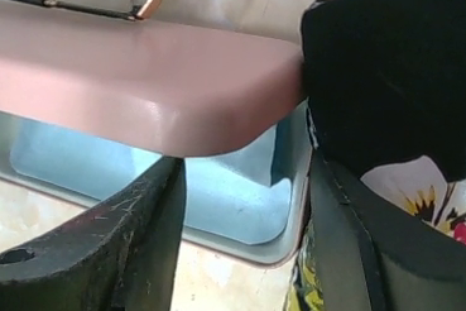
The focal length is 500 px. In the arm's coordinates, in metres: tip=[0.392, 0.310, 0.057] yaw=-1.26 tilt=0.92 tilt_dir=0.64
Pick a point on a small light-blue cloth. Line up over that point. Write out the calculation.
Small light-blue cloth: at (239, 191)
Spot straight below the gripper: (285, 148)
Error right in the image ≈ -0.020 m
Error up in the image ≈ -0.018 m
Image right, in the arm's axes = (cos(yaw), sin(yaw)) = (cos(-1.26), sin(-1.26)) = (0.306, -0.952)
Image up, in the arm's axes = (-sin(yaw), cos(yaw)) = (0.952, 0.306)
Move = error right · image right + error up · image up = -0.020 · (0.306, -0.952) + (-0.018) · (0.952, 0.306) = (-0.023, 0.014) m
New position = tip + move = (0.392, 0.310) + (-0.023, 0.014) = (0.369, 0.324) m
Distance to move = √((-0.023)² + 0.014²) = 0.027 m
Lined up before the move (within 0.02 m)? 0.027 ≥ 0.02, so no
